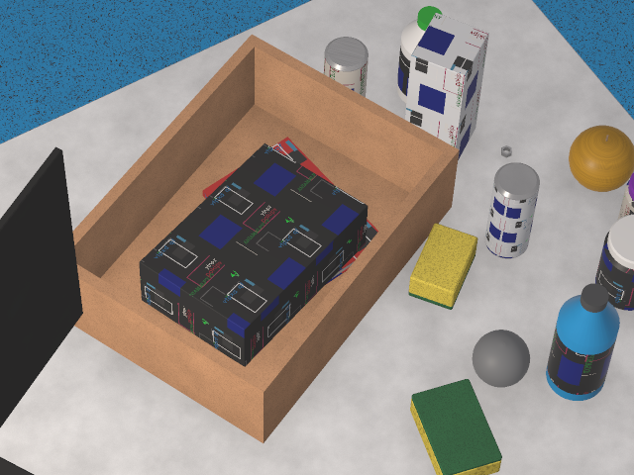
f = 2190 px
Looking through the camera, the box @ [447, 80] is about 8 ft away.
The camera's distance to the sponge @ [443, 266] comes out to 8 ft.
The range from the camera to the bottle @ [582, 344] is 8 ft.
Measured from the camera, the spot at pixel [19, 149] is 9 ft away.
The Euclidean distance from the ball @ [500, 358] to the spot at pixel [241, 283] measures 1 ft.
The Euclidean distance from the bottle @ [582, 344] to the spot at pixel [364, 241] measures 1 ft.
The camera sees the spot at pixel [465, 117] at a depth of 9 ft.
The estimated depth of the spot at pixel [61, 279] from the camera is 8 ft.
